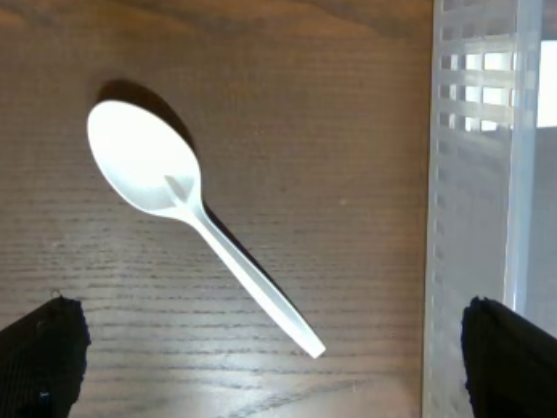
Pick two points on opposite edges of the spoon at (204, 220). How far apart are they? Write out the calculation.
Actual size ≈ 14.9 cm
Edge pixels: (93, 108), (304, 320)
Apparent size = sqrt((304 - 93)^2 + (320 - 108)^2) = 299 px
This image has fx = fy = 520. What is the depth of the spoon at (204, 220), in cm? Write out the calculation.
Distance from the camera = focal length * actual size / apparent size = 520 * 14.9 / 299 = 25.9 cm
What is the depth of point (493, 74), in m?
0.207
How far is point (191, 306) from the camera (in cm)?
26.0
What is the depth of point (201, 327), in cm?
26.3
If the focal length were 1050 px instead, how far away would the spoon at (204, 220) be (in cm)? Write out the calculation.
Distance from the camera = focal length * actual size / apparent size = 1050 * 14.9 / 299 = 52.3 cm
